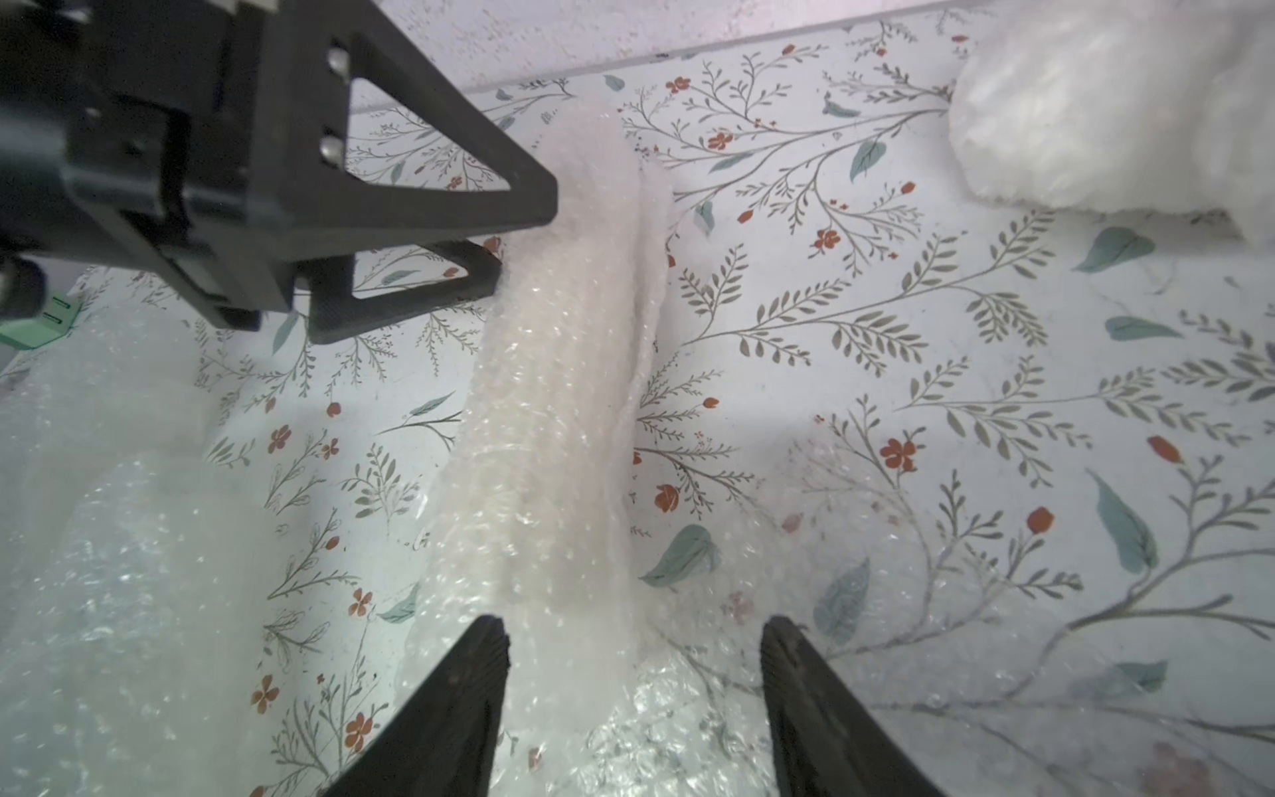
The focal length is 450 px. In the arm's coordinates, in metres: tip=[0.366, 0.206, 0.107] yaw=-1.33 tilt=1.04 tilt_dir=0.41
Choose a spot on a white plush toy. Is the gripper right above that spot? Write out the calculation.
White plush toy: pixel (1113, 103)
Where the gripper would land: (700, 663)
Offset right in the image ≈ 0.168 m
Offset up in the image ≈ 0.155 m
Image right, in the arm's axes = (cos(yaw), sin(yaw)) = (cos(-1.33), sin(-1.33)) = (0.238, -0.971)
Image up, in the arm's axes = (-sin(yaw), cos(yaw)) = (0.971, 0.238)
Move = offset right · image right + offset up · image up = 0.168 · (0.238, -0.971) + 0.155 · (0.971, 0.238) = (0.190, -0.126) m
Goal = tip + move = (0.366, 0.206) + (0.190, -0.126) = (0.556, 0.080) m
Length of the move = √(0.190² + (-0.126)²) = 0.228 m
Lined up (within 0.02 m)? 0.228 ≥ 0.02, so no
